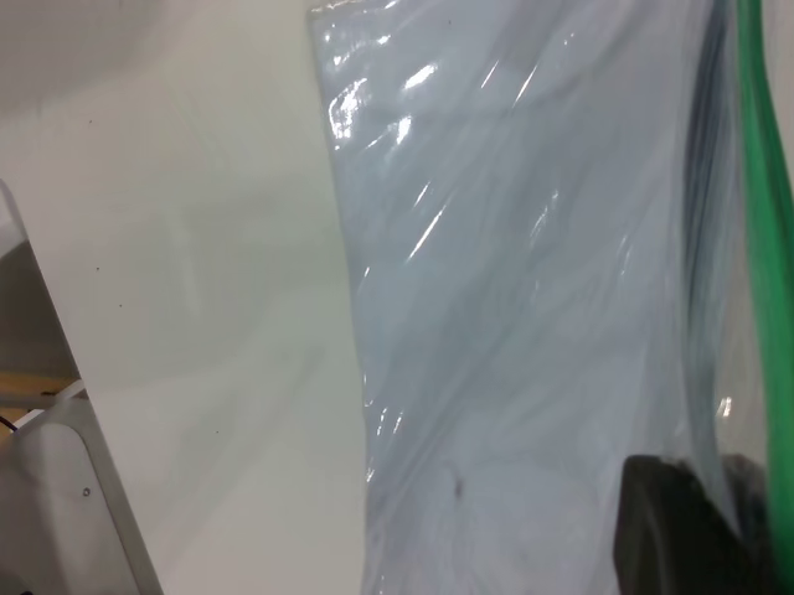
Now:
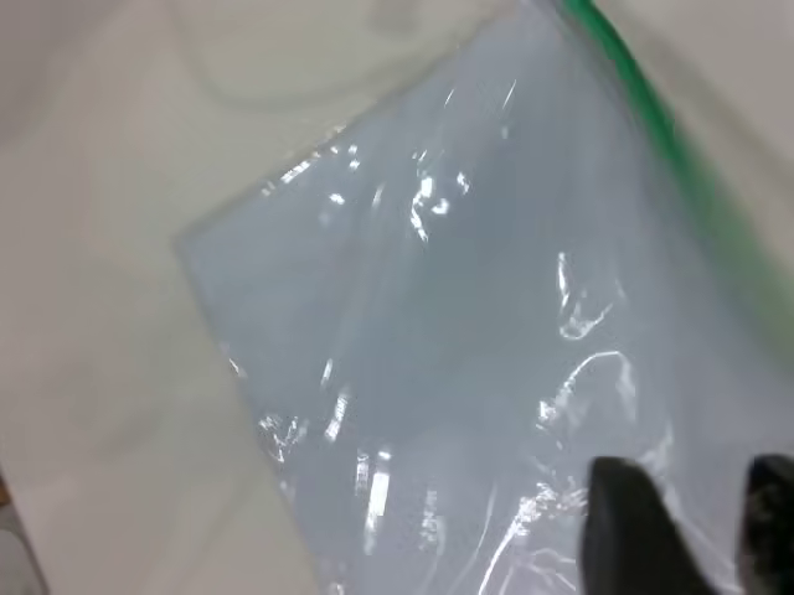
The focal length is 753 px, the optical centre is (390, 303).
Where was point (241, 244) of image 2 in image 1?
[345, 160]
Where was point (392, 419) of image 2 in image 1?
[502, 366]
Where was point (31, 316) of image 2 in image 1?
[115, 218]
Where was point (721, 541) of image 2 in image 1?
out of view
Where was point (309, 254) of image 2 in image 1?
[421, 178]
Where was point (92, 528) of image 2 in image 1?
[170, 444]
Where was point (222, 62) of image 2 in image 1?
out of view
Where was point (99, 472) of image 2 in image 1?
[181, 388]
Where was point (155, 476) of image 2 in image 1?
[239, 398]
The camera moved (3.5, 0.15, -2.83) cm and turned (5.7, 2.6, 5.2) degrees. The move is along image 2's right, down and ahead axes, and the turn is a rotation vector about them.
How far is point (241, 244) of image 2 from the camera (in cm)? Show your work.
Same point in image 1: (345, 160)
Lens distortion: small
Corrected for the turn = (345, 160) rotated by (-5.7, -2.6, -5.2) degrees = (302, 242)
Shift in x = 302 - 241 = 61 px
Pixels from centre = 302 - 390 = -88 px
Depth = (focal length * move right - pixels from centre * move ahead) / shift = (753 * 3.5 - (-88) * (-2.83)) / 61 = (2635.5 - 249.04) / 61 = 2386.46 / 61 = 39.1 cm
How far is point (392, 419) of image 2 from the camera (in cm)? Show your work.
Same point in image 1: (502, 366)
Lens distortion: small
Corrected for the turn = (502, 366) rotated by (-5.7, -2.6, -5.2) degrees = (477, 433)
Shift in x = 477 - 392 = 85 px
Pixels from centre = 477 - 390 = 87 px
Depth = (focal length * move right - pixels from centre * move ahead) / shift = (753 * 3.5 - 87 * (-2.83)) / 85 = (2635.5 - (-246.21)) / 85 = 2881.71 / 85 = 33.9 cm
